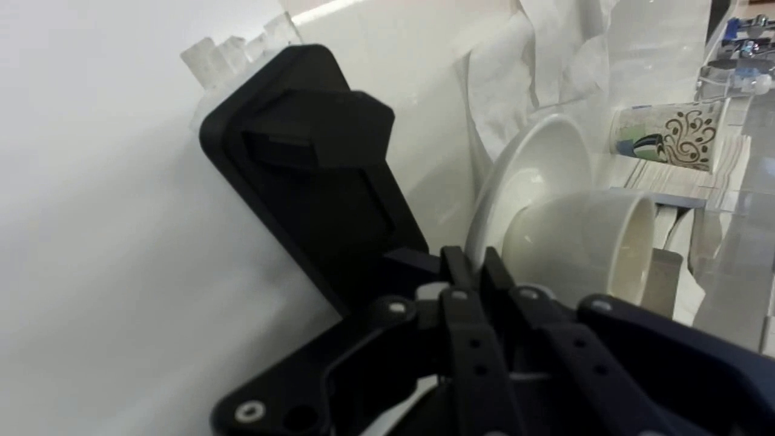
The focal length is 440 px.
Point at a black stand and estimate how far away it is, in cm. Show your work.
Location: (321, 194)
Edges: (265, 226), (394, 117)
Apparent span = √((394 - 265)² + (226 - 117)²) = 169 px
Physical span ≈ 6.6 cm
Depth = focal length · physical span / apparent span = 440 · 6.6 / 169 = 17.2 cm
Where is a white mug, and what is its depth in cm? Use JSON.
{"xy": [560, 245], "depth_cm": 17.8}
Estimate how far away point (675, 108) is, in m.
0.527
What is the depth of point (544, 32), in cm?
34.3
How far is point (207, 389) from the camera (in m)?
0.178
